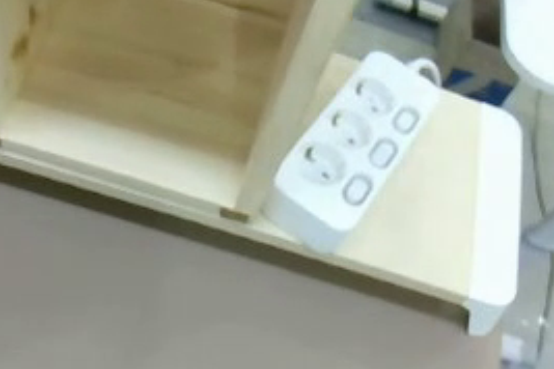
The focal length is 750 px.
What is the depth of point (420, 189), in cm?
58.9
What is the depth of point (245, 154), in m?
0.554
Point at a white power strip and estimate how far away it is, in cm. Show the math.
Pixel: (333, 175)
Edges: (318, 120), (392, 170)
Span in the image = sqrt((392 - 318)^2 + (170 - 120)^2) = 89 px
Real span: about 6.9 cm
Distance = focal length * real span / span in the image = 750 * 6.9 / 89 = 58.1 cm
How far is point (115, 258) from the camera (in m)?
0.581
